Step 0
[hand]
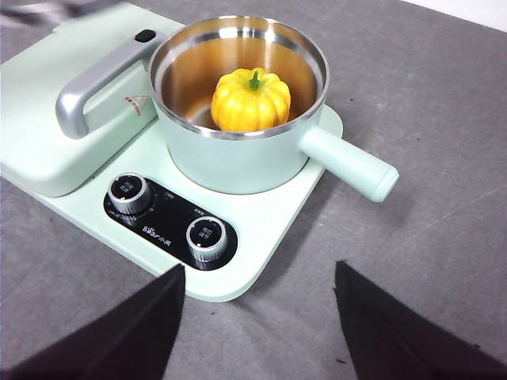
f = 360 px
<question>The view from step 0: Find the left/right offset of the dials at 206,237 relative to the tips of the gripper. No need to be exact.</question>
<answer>4 cm left.</answer>
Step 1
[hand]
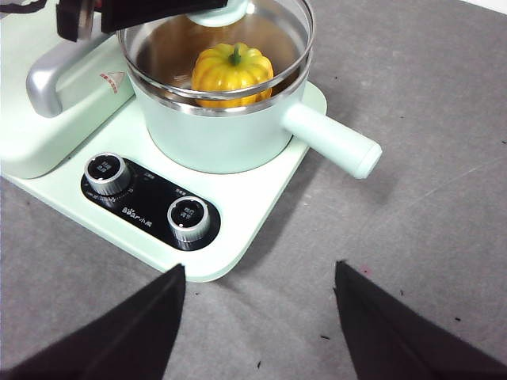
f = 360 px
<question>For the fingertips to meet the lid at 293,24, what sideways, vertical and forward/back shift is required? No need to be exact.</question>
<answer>3 cm right, 9 cm up, 24 cm forward.</answer>
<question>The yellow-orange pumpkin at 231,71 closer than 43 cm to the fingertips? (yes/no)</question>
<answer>Yes.</answer>
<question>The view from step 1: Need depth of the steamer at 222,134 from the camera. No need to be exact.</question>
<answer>28 cm.</answer>
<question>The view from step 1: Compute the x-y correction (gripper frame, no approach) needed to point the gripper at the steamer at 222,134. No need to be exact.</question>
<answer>3 cm left, 1 cm up.</answer>
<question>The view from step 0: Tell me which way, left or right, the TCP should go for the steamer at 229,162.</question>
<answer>Left.</answer>
